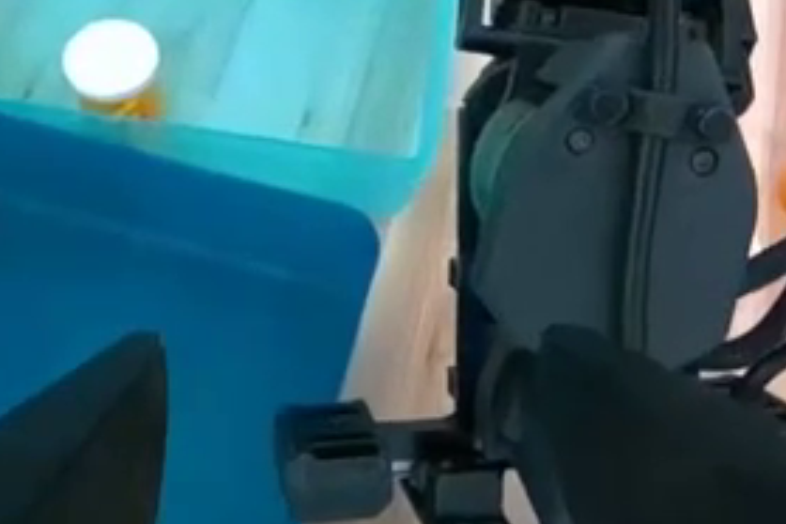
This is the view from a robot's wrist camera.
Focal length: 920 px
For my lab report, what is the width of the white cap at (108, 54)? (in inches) 1.8 inches
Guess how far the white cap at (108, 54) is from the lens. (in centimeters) 44.4 centimeters
